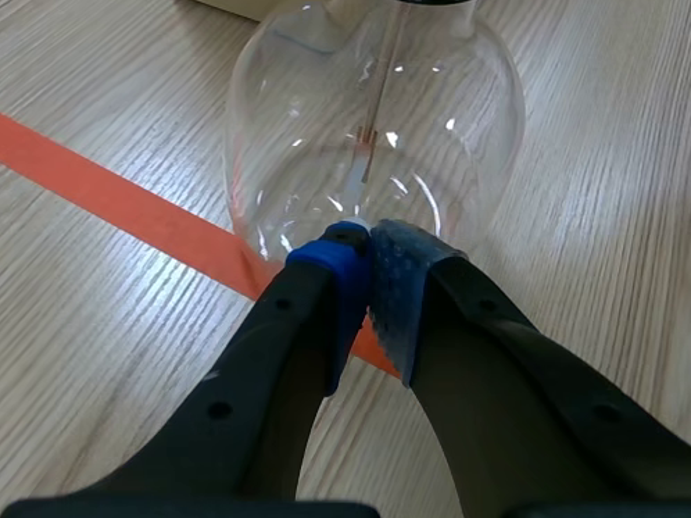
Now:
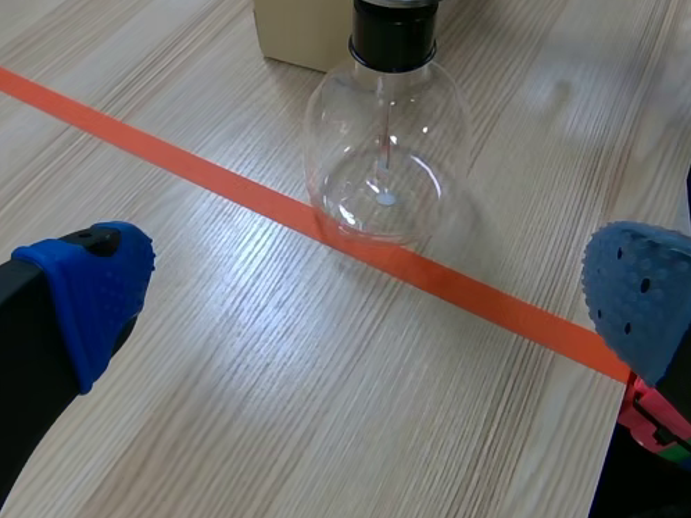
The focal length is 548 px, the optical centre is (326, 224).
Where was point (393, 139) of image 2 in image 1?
[389, 135]
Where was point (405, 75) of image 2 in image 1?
[433, 15]
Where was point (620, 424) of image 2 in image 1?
out of view
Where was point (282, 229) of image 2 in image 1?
[185, 273]
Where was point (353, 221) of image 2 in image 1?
hidden
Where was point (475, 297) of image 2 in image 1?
hidden
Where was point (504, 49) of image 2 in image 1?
[514, 11]
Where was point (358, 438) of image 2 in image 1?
out of view
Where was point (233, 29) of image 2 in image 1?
out of view
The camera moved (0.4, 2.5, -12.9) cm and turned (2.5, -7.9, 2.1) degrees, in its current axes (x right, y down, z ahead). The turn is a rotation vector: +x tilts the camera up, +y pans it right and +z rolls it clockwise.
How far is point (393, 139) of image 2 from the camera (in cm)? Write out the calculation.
Match in image 1: (389, 135)
Lens distortion: small
Corrected for the turn = (389, 135) rotated by (-2.5, 7.9, -2.1) degrees = (464, 154)
Disparity in x = 464 - 393 = 71 px
Pixels from centre = 464 - 326 = 138 px
Depth = (focal length · move right - pixels from centre · move ahead) / disparity = (548 · 0.4 - 138 · (-12.9)) / 71 = (219.2 - (-1780.2)) / 71 = 1999.4 / 71 = 28.2 cm
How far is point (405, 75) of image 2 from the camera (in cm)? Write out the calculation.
Match in image 1: (433, 15)
Lens distortion: small
Corrected for the turn = (433, 15) rotated by (-2.5, 7.9, -2.1) degrees = (504, 30)
Disparity in x = 504 - 405 = 99 px
Pixels from centre = 504 - 326 = 178 px
Depth = (focal length · move right - pixels from centre · move ahead) / disparity = (548 · 0.4 - 178 · (-12.9)) / 99 = (219.2 - (-2296.2)) / 99 = 2515.4 / 99 = 25.4 cm
